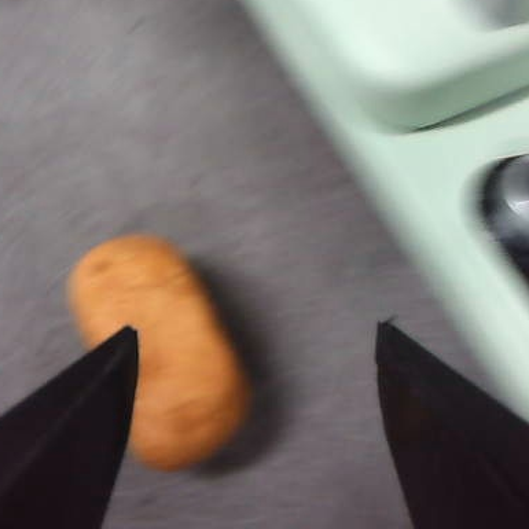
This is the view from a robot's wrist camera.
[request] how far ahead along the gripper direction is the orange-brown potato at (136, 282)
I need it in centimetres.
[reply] Approximately 10.8 centimetres.
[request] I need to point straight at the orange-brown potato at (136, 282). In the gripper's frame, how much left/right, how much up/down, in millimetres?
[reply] Left 47 millimetres, then down 46 millimetres.
